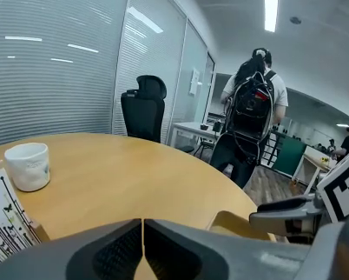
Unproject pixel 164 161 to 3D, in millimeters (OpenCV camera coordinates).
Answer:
(-35, 81, 476)

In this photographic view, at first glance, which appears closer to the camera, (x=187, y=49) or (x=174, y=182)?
(x=174, y=182)

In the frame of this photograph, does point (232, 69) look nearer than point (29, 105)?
No

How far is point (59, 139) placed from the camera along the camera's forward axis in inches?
18.12

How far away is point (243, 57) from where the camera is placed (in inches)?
116.21

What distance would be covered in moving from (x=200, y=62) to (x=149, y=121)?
2.15 m

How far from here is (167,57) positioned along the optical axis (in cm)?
147.6

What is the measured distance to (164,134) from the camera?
1893 mm

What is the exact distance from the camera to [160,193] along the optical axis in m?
0.29

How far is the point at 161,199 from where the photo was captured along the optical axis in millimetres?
269

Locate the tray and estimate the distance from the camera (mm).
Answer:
[246,226], 206 mm

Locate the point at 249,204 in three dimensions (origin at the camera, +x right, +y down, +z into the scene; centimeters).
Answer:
(21.3, 16.5, 32.6)

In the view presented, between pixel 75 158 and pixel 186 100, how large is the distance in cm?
210.0

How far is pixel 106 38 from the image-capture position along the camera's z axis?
76.9 centimetres

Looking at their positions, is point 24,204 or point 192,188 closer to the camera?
point 24,204

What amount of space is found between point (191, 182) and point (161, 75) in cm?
139.8

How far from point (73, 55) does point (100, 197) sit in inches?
35.95

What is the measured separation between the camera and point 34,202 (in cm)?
13.7
